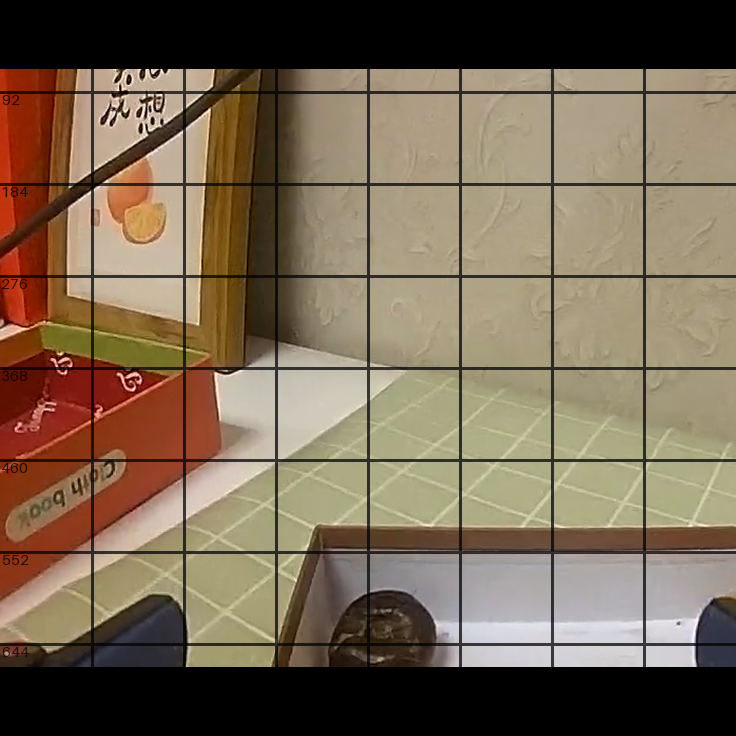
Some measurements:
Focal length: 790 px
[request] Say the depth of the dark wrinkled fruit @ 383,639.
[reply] Around 26.8 centimeters.
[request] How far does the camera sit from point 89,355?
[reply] Around 49.7 centimeters.
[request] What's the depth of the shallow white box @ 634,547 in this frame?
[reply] Around 28.6 centimeters.
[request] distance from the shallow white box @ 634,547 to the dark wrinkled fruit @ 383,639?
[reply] Around 10.3 centimeters.
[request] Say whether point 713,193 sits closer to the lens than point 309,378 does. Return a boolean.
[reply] True
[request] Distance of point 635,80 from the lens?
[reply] Around 43.0 centimeters.
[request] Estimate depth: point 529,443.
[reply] Around 43.8 centimeters.
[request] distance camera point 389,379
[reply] Around 54.5 centimeters.
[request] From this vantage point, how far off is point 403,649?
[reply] Around 26.4 centimeters.
